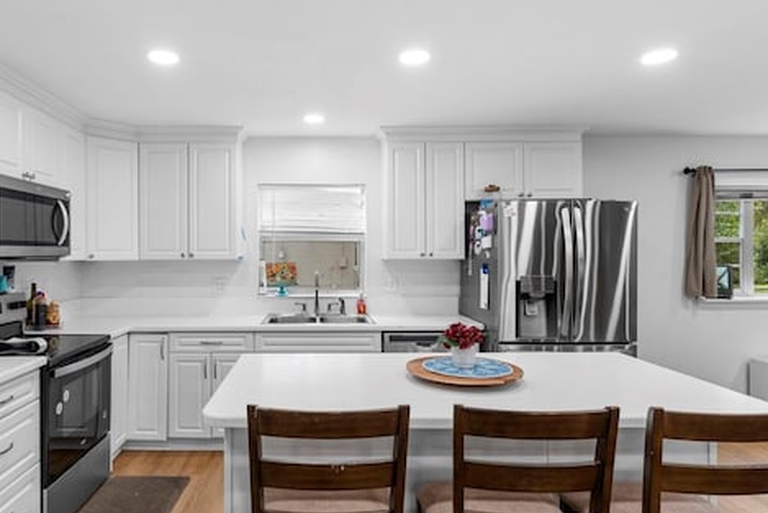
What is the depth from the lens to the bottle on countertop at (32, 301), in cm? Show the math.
Edges: (33, 282), (30, 325)
Real span across the view ≈ 30.3 cm
Span in the image = √((33 - 30)² + (325 - 282)²) = 43 px
Focal length ≈ 520 px
Distance from the camera = focal length · real span / span in the image = 520 · 30.3 / 43 = 366.4 cm
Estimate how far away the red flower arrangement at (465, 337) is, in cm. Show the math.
Edges: (441, 335), (484, 335)
Real span across the view ≈ 18.3 cm
Span in the image = 484 - 441 = 43 px
Distance from the camera = focal length · real span / span in the image = 520 · 18.3 / 43 = 221.3 cm
